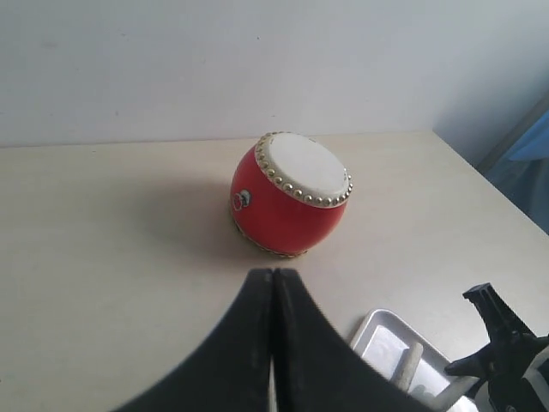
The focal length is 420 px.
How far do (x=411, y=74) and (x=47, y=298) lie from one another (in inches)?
27.32

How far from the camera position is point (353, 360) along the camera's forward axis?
74 mm

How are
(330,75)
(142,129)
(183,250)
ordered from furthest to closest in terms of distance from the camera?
(330,75) > (142,129) > (183,250)

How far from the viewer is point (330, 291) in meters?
0.503

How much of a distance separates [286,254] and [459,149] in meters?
0.956

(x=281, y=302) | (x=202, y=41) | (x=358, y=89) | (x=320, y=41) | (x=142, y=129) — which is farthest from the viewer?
(x=358, y=89)

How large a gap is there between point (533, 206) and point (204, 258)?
5.766 ft

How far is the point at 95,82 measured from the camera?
0.463 m

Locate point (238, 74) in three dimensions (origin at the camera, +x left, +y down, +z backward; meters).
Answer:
(0.046, -0.149, -0.561)

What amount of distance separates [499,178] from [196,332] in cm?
156.5

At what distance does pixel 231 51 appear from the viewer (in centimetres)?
52.7

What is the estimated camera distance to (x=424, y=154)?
91.8cm

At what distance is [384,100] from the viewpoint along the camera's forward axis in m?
0.814

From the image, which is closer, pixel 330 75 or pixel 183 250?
pixel 183 250

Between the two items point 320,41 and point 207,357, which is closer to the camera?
point 207,357

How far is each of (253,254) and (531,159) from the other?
1.498 m

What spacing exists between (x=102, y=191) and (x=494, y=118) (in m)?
1.125

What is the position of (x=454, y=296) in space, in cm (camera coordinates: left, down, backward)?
(-25.4, 15.4, -59.6)

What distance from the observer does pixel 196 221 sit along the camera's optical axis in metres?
0.496

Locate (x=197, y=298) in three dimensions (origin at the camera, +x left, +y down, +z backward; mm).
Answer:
(75, 111, -420)

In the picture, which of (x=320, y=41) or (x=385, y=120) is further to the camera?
(x=385, y=120)

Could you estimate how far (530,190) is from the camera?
177.4cm

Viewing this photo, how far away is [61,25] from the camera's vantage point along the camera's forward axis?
40.0 centimetres
